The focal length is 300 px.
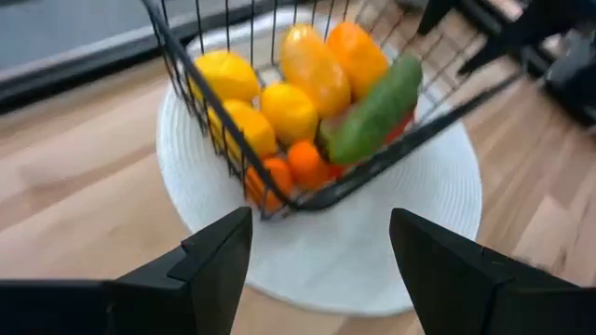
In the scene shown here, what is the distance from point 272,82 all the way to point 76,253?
24.8 centimetres

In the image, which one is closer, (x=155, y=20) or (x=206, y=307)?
(x=206, y=307)

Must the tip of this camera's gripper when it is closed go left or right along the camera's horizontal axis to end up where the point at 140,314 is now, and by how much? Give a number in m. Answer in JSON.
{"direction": "left", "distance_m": 0.032}

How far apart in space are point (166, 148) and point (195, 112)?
4.6 cm

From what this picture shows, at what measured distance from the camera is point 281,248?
26.9 cm

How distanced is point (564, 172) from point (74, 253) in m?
0.58

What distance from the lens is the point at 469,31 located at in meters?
0.53

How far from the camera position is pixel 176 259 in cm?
6.7

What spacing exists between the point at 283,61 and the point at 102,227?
22.9 cm

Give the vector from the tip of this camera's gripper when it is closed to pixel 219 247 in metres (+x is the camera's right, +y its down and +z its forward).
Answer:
(-0.030, 0.000, -0.037)

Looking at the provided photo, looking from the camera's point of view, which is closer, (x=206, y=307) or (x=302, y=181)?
(x=206, y=307)

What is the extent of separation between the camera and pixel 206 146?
29.1 cm

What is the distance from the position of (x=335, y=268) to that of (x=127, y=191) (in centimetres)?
19.4

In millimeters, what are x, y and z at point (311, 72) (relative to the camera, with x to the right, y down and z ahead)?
(12, -100, 308)

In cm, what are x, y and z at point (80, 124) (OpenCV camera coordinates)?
(-19.7, -4.1, 26.8)

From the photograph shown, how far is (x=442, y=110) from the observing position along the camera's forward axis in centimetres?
41.2

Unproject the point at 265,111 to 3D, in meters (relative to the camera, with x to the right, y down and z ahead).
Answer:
(-0.033, -0.057, 0.292)

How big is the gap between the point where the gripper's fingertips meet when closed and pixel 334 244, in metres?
0.18

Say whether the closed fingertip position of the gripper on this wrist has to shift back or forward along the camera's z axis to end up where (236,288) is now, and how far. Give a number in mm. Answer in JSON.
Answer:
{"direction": "back", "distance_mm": 23}

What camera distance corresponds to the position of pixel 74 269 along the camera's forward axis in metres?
0.22

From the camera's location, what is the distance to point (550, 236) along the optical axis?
363mm

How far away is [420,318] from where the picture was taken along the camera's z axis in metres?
0.09

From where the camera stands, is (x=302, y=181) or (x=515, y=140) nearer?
(x=302, y=181)

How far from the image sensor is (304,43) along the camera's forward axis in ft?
1.03

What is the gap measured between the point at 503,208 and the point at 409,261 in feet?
1.13

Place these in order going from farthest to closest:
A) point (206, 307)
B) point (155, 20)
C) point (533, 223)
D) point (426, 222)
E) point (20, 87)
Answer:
1. point (533, 223)
2. point (20, 87)
3. point (155, 20)
4. point (426, 222)
5. point (206, 307)

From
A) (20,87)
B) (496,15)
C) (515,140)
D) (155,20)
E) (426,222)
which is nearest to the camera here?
(426,222)
